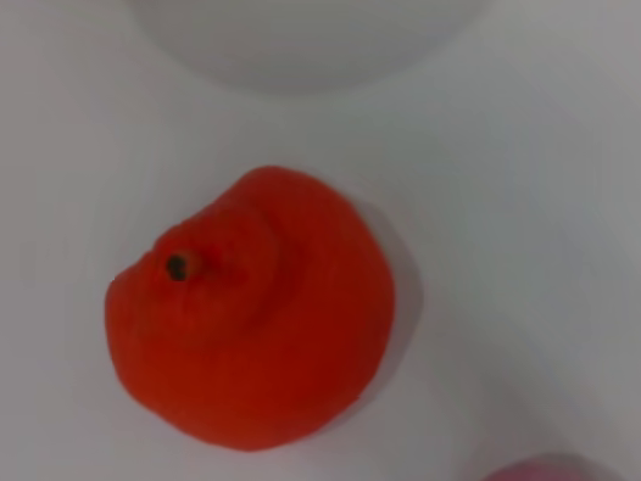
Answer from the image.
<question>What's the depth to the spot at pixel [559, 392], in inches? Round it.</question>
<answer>8 in</answer>
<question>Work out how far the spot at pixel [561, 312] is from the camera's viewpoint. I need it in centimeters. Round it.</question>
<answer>22 cm</answer>
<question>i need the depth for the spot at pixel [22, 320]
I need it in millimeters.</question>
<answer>241 mm</answer>
